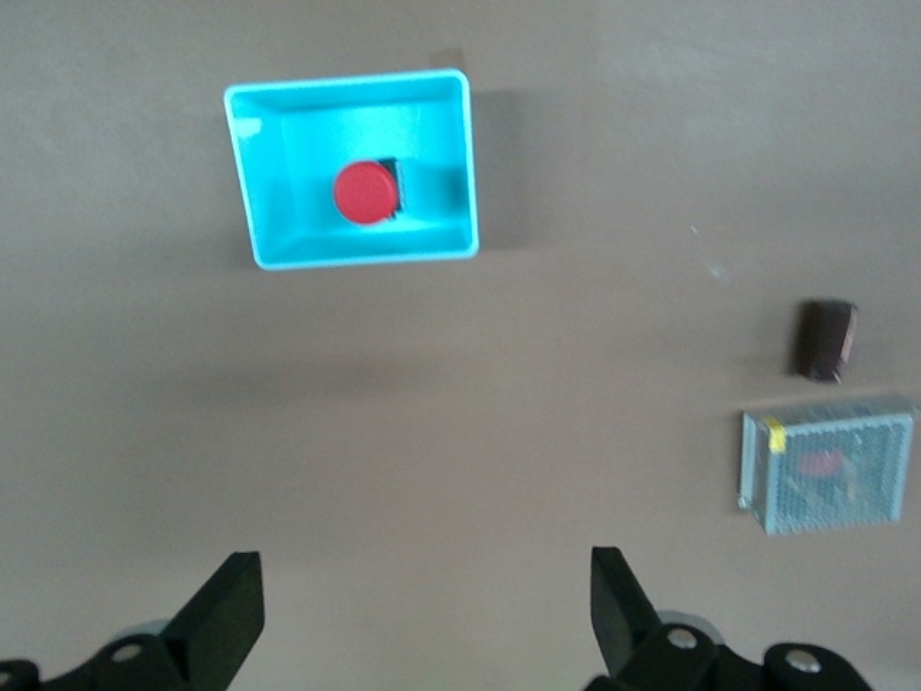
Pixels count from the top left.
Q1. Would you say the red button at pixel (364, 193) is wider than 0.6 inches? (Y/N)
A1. Y.

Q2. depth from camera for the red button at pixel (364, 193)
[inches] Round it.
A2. 13 inches.

